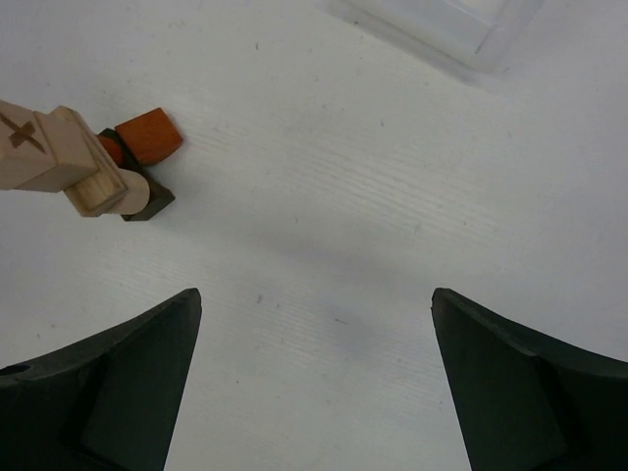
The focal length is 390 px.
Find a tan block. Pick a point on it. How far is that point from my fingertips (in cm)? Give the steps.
Where the fingertips would meet: pixel (318, 288), depth ~ 14.9 cm
Tan block: pixel (26, 157), depth ~ 16.9 cm
Ahead = object depth - fingertip depth = 16.9 - 14.9 = 2.0 cm
Right of the fingertips ~ -13.0 cm
Down from the fingertips ~ -5.5 cm
Total distance = sqrt(ahead**2 + right**2 + down**2) = sqrt(2.0**2 + (-13.0)**2 + (-5.5)**2) = 14.3 cm
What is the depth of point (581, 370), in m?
0.066
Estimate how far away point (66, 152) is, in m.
0.195
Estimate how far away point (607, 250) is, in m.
0.268
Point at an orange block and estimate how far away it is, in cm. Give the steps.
Pixel: (151, 136)
Edge pixels: (130, 149), (170, 121)
Size in pixels = sqrt((170 - 130)**2 + (149 - 121)**2) = 49 px
True size ~ 3.5 cm
Depth = focal length * true size / size in pixels = 390 * 3.5 / 49 = 27.9 cm
